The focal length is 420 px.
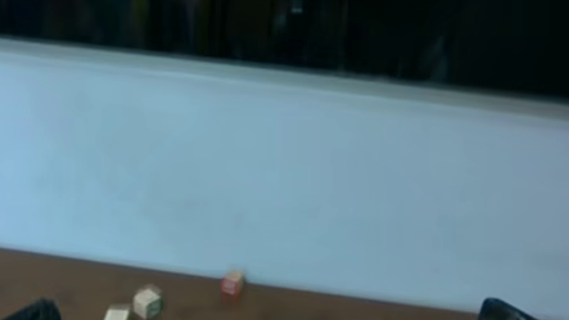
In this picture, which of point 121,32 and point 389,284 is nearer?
point 121,32

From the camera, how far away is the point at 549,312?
0.763 meters

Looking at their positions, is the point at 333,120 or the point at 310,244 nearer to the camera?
the point at 333,120

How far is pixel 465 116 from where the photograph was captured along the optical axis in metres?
0.651

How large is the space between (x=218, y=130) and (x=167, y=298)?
294 mm

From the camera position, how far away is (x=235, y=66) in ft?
2.112

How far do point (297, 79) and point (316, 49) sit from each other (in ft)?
0.204

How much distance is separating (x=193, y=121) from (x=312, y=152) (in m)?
0.196

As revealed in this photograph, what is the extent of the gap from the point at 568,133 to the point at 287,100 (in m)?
0.432

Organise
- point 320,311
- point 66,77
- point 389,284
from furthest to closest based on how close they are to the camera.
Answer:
point 389,284
point 320,311
point 66,77

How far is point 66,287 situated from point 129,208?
0.542 ft

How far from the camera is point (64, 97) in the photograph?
2.137 ft

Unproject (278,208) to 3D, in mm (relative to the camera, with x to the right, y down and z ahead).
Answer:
(-12, 83, 705)

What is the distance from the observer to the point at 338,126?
2.163 ft

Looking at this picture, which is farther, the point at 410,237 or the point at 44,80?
the point at 410,237

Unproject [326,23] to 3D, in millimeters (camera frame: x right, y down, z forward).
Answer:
(64, -207, 651)

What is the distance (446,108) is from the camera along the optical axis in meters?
0.648

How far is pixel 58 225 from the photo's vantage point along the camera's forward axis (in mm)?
724

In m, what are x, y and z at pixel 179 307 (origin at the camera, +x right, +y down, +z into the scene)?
(-0.173, 0.242, 0.661)

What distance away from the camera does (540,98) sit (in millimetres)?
667

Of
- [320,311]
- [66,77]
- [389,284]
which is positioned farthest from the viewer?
[389,284]

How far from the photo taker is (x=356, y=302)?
73.7 cm

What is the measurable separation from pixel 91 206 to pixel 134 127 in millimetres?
170
